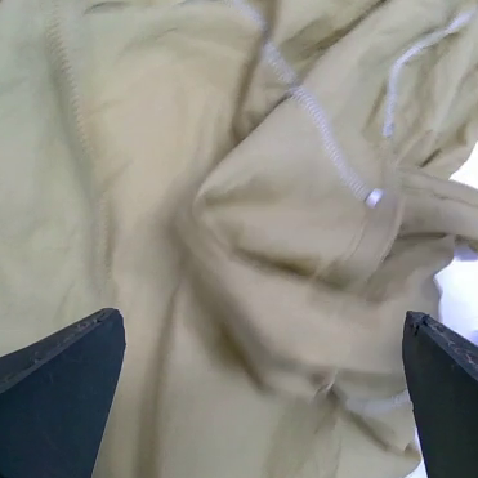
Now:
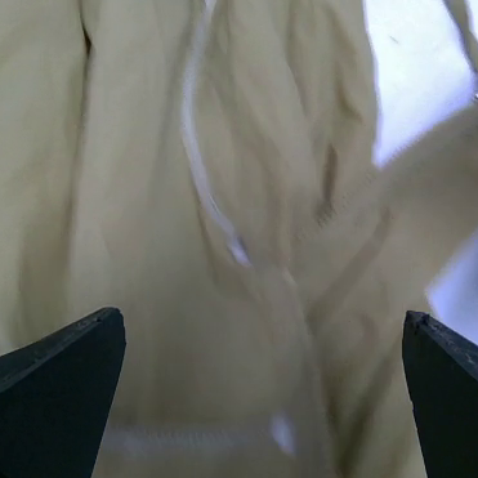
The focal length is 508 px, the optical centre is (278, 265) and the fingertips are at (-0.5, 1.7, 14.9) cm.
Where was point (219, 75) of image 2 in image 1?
[428, 59]
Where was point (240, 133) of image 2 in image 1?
[419, 88]
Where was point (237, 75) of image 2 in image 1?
[438, 65]
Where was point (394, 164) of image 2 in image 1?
[458, 188]
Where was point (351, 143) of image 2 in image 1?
[450, 152]
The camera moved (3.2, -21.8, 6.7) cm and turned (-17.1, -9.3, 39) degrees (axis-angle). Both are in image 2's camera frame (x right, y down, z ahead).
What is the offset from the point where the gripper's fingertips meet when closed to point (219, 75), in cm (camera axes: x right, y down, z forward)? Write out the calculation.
Same point in image 1: (428, 59)
Lens distortion: small
With the camera's turn undone = (428, 59) rotated by (17.1, 9.3, -39) degrees = (289, -251)
Shift in y = -251 - 75 = -326 px
Pixels from centre = -251 - 265 = -516 px
Depth = (focal length · move down - pixels from centre · move ahead) / shift = (508 · (-21.8) - (-516) · 6.7) / (-326) = (-11074.4 - (-3457.2)) / (-326) = -7617.2 / (-326) = 23.4 cm
Right of the camera = (x - centre x) · depth / focal length = (219 - 278) · 23.4 / 508 = -2.7 cm
Down from the camera = (y - centre y) · depth / focal length = (75 - 265) · 23.4 / 508 = -8.8 cm
Offset = (right, down, depth) - fingertips = (-2.7, -8.8, 23.4) - (-0.5, 1.7, 14.9) = (-2.2, -10.5, 8.5) cm
Would closing now pinch that exact spot? no
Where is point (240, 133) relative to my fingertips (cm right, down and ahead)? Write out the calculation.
Same point in image 1: (419, 88)
Lens distortion: small
With the camera's turn undone = (419, 88) rotated by (17.1, 9.3, -39) degrees = (303, -207)
Shift in y = -207 - 133 = -340 px
Pixels from centre = -207 - 265 = -472 px
Depth = (focal length · move down - pixels from centre · move ahead) / shift = (508 · (-21.8) - (-472) · 6.7) / (-340) = (-11074.4 - (-3162.4)) / (-340) = -7912 / (-340) = 23.3 cm
Right of the camera = (x - centre x) · depth / focal length = (240 - 278) · 23.3 / 508 = -1.7 cm
Down from the camera = (y - centre y) · depth / focal length = (133 - 265) · 23.3 / 508 = -6.1 cm
Offset = (right, down, depth) - fingertips = (-1.7, -6.1, 23.3) - (-0.5, 1.7, 14.9) = (-1.2, -7.8, 8.4) cm
Would closing now pinch that exact spot? no
